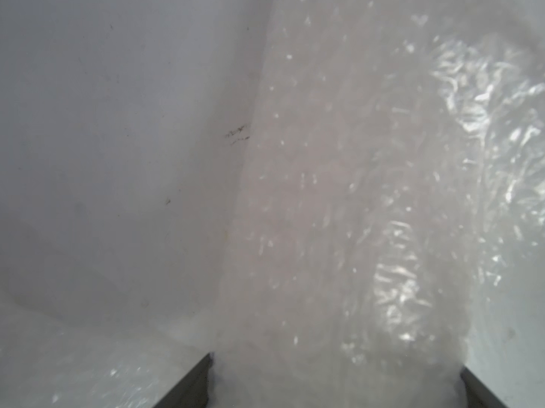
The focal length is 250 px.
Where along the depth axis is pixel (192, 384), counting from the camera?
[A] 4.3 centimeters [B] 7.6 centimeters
B
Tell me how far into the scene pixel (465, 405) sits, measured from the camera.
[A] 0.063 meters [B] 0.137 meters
A
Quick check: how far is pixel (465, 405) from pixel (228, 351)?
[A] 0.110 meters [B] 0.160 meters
A
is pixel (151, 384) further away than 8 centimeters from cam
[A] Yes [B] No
A
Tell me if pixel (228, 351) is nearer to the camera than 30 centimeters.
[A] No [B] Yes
B
